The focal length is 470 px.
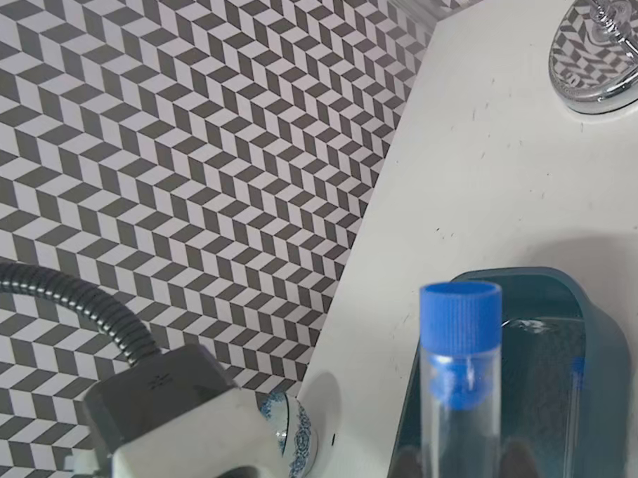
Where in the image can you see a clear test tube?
(459,418)

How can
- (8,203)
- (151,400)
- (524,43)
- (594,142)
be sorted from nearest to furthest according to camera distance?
(151,400) → (594,142) → (524,43) → (8,203)

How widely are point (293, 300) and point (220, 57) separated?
329 mm

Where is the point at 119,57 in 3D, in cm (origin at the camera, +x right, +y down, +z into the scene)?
(-22.4, -20.1, 61.0)

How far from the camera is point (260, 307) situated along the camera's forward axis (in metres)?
0.704

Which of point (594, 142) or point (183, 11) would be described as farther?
point (183, 11)

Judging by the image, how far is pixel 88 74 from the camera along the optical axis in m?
0.601

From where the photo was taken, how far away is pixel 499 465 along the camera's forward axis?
82 mm

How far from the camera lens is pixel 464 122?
53.6 cm

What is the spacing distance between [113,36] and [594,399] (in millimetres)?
610

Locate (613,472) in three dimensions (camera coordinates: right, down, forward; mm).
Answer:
(167, 125, 247)

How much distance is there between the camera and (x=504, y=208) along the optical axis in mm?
421

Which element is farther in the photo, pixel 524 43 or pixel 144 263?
pixel 144 263

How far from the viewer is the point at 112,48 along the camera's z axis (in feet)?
1.990

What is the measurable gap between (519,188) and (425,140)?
0.699 feet

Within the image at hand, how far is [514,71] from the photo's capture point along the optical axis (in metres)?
0.481

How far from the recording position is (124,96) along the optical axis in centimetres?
61.6

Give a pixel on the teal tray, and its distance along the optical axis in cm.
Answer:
(601, 344), 25.1 cm

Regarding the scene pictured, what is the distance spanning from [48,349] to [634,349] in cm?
60.5
